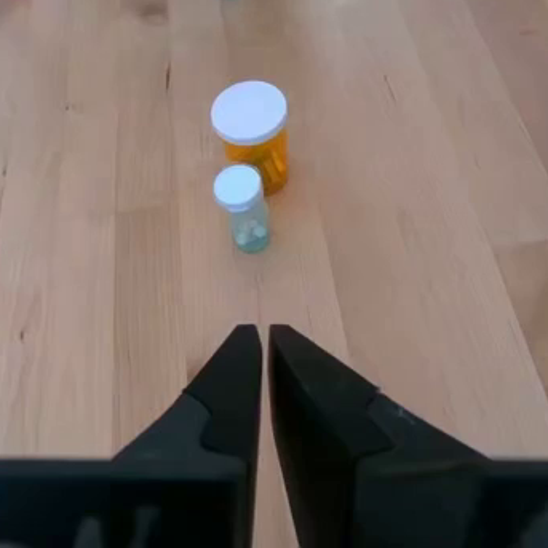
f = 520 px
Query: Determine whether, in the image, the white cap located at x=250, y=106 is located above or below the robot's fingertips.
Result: above
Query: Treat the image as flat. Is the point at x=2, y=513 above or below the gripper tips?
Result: below
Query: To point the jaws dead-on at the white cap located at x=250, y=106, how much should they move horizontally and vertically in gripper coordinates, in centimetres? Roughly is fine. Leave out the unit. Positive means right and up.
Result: (1, 3)
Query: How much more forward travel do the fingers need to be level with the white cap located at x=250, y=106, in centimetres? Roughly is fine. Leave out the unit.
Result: 22
